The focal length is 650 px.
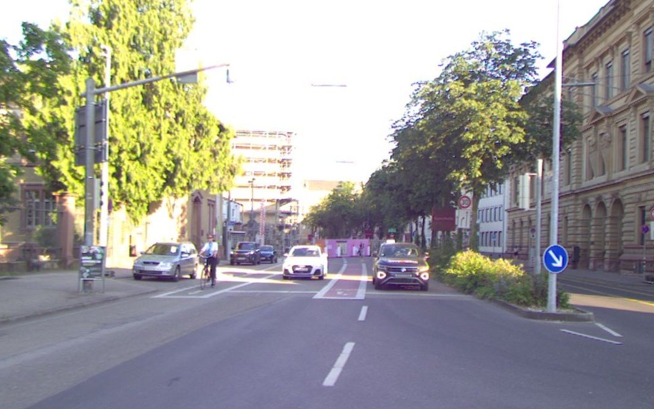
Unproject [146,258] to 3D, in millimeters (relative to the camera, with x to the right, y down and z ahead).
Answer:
(-6711, 1940, 23703)

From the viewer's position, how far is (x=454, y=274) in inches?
943

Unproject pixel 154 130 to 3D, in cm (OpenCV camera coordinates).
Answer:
(-824, -335, 3087)

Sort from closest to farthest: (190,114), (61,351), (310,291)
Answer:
1. (61,351)
2. (310,291)
3. (190,114)

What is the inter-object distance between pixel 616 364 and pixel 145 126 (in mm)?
26203

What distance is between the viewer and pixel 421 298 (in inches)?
684

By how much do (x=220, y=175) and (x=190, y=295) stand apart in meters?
18.5

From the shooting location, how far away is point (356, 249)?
76803 millimetres

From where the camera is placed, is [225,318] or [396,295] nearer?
[225,318]

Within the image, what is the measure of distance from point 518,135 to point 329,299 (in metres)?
10.7

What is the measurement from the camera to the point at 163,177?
34393mm

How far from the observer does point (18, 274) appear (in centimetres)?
2248

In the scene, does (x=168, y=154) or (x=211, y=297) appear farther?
(x=168, y=154)

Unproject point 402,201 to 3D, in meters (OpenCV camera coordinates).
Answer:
(6.94, -0.16, 60.10)

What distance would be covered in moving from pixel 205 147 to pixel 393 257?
16.8 metres

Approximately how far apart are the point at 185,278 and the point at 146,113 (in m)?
9.01

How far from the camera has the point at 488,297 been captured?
17918 millimetres

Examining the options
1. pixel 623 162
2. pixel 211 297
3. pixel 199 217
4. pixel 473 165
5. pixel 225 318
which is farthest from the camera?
pixel 199 217

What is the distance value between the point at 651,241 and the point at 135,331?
33.3m

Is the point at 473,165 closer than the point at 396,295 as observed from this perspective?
No

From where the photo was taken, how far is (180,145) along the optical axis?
33.5m

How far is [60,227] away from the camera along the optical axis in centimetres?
2688

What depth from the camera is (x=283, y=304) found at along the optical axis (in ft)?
49.9
